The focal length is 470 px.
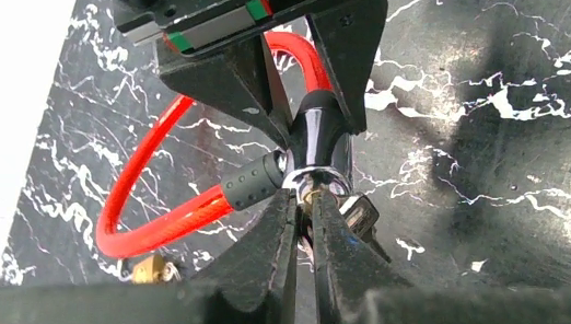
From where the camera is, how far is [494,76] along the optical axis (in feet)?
0.696

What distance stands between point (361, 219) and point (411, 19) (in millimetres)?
139

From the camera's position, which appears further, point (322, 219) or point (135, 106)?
point (135, 106)

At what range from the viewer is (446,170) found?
0.222 meters

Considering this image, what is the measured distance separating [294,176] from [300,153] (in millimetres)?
10

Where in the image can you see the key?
(310, 194)

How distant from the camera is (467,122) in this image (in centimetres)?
21.8

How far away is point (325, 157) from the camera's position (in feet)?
0.529

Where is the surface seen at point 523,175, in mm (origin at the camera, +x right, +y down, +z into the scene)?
(102, 6, 197)

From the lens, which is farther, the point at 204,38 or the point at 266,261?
the point at 204,38

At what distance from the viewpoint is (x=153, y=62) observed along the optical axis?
44.6 cm

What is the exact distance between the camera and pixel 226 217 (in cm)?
33.2

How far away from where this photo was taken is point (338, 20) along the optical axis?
13.5cm

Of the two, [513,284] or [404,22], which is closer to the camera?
[513,284]

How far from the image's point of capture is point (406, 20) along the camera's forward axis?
0.826 feet

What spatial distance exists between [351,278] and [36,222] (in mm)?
598

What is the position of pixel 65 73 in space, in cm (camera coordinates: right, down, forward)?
(-27.8, -11.2, 60.8)

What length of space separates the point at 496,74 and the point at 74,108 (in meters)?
0.493
